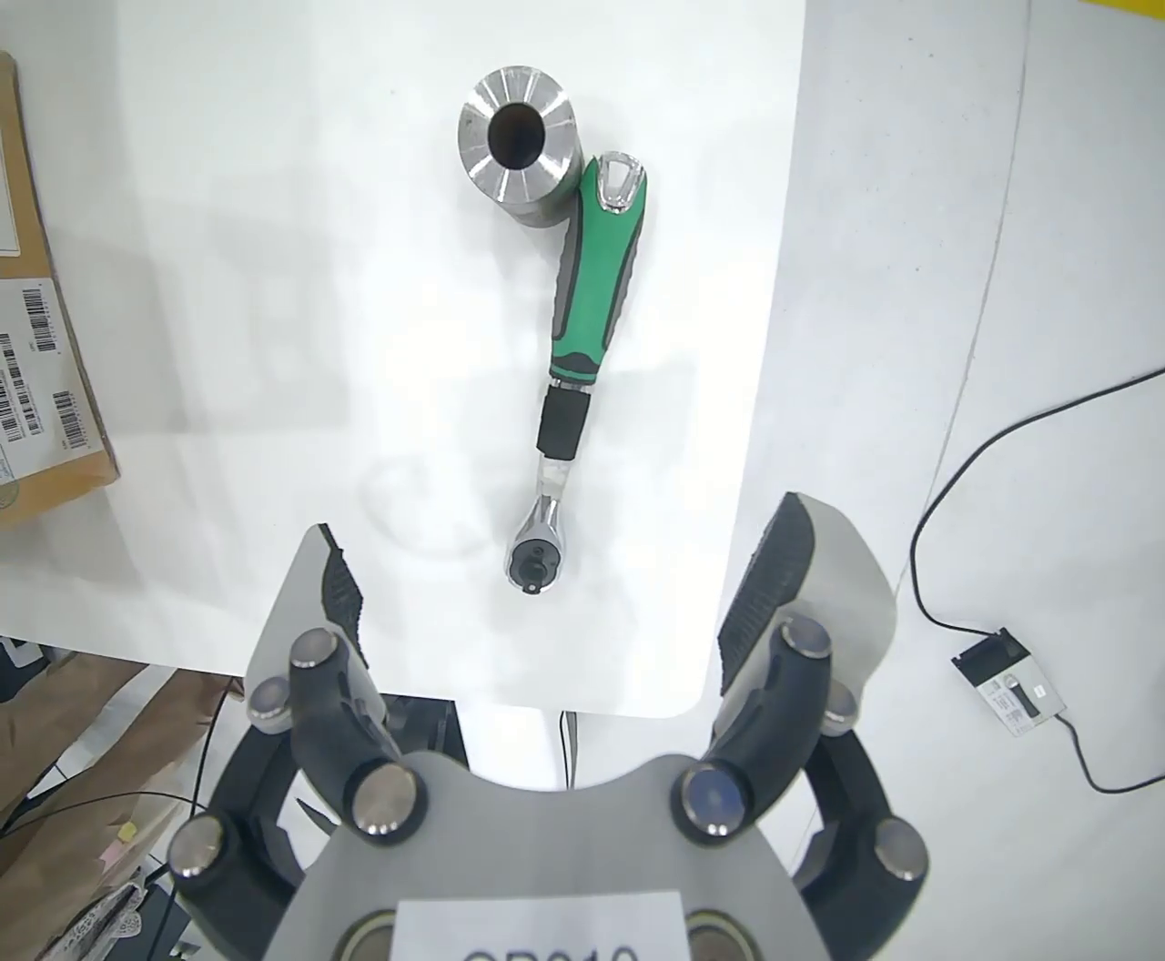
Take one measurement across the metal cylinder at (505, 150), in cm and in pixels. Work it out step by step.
Real size ≈ 3.8 cm
Opposite edges: (461, 159), (577, 136)
Size in the image = √((577 − 461)² + (159 − 136)²) = 118 px
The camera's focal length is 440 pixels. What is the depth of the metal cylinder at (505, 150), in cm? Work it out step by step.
Distance = focal length × real size ÷ size in the image = 440 × 3.8 ÷ 118 = 14.2 cm
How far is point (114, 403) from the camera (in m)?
0.248
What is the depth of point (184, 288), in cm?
21.5
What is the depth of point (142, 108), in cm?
17.9
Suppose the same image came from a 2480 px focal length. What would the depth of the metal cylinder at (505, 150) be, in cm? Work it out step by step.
Distance = focal length × real size ÷ size in the image = 2480 × 3.8 ÷ 118 = 79.9 cm
